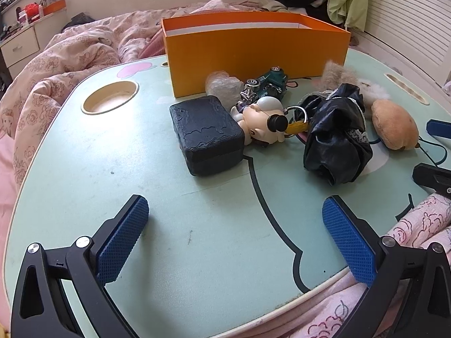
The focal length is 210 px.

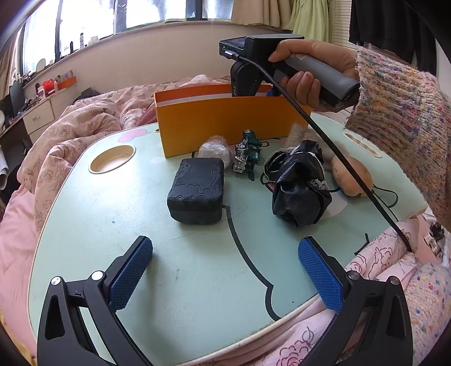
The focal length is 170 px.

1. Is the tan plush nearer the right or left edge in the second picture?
right
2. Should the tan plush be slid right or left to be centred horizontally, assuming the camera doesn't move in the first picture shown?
left
